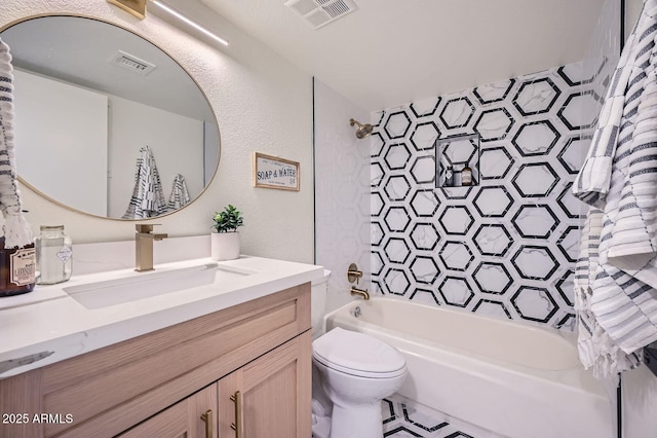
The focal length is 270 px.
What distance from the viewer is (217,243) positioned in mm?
1255

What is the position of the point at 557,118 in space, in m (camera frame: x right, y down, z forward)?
(1.64, -0.72, 1.92)

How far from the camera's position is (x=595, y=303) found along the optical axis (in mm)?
747

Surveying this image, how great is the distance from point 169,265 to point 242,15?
131 centimetres

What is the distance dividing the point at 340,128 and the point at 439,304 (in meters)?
1.77

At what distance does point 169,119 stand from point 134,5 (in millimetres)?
435

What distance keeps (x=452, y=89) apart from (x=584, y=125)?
964mm

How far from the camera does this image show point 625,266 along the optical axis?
696 millimetres

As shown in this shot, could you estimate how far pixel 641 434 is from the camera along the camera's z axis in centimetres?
86

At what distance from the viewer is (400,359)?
1372 millimetres

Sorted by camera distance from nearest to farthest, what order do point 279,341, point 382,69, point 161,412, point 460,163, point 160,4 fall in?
point 161,412 < point 279,341 < point 160,4 < point 382,69 < point 460,163

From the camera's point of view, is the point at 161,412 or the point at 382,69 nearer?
the point at 161,412

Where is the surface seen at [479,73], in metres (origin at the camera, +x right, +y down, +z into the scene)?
(1.12, -1.07, 1.99)

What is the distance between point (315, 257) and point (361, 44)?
1.44 meters

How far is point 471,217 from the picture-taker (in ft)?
7.35

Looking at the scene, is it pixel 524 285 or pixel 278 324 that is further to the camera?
pixel 524 285

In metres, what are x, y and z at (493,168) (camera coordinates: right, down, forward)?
(1.32, -0.41, 2.16)

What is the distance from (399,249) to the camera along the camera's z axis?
8.47 ft

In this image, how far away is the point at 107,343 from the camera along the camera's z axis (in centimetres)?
52

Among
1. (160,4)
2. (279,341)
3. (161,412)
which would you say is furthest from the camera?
(160,4)

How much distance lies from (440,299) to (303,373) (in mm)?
1743

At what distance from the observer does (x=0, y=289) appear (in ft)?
2.23

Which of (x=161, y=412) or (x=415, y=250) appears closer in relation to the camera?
(x=161, y=412)
